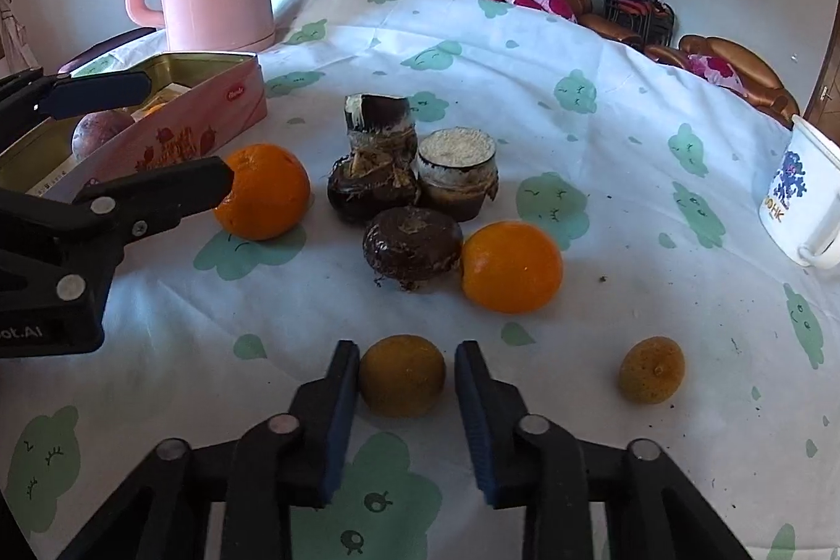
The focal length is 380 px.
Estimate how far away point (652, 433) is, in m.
0.11
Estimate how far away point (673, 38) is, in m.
2.73
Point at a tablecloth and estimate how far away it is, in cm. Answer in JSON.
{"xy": [616, 175], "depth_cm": 22.3}
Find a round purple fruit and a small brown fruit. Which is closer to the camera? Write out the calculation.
Round purple fruit: pixel (99, 131), depth ≈ 17.0 cm
Small brown fruit: pixel (403, 374), depth ≈ 10.7 cm
Comparison: 10.7 < 17.0
Closer to the camera: small brown fruit
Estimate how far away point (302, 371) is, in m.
0.13
